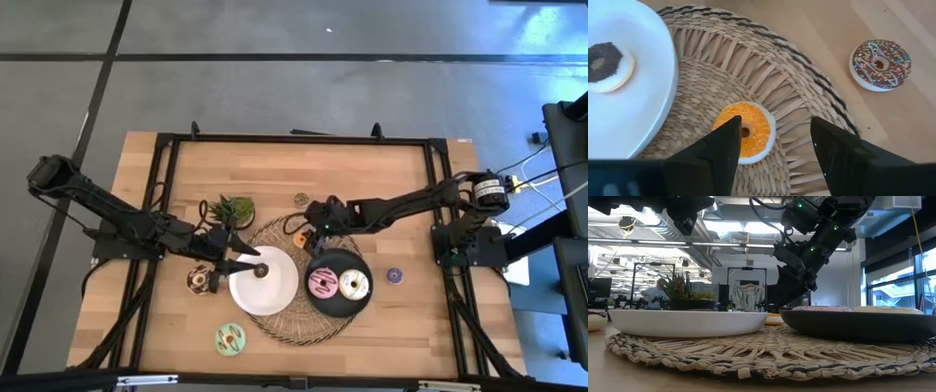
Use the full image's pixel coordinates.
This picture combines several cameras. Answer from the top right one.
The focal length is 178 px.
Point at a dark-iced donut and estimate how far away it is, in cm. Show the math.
Position in the image: (603, 65)
Edge pixels: (611, 42), (611, 90)
Size in the image = 90 - 42 = 48 px
Physical size ~ 4.6 cm
Distance = focal length * physical size / size in the image = 178 * 4.6 / 48 = 17.1 cm
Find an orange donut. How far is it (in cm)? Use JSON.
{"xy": [745, 130], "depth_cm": 13.5}
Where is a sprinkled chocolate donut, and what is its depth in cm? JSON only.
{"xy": [882, 64], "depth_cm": 15.3}
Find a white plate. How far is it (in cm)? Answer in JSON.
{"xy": [625, 103], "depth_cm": 17.0}
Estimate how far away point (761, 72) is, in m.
0.172
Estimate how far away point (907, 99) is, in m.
0.156
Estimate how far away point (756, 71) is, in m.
0.173
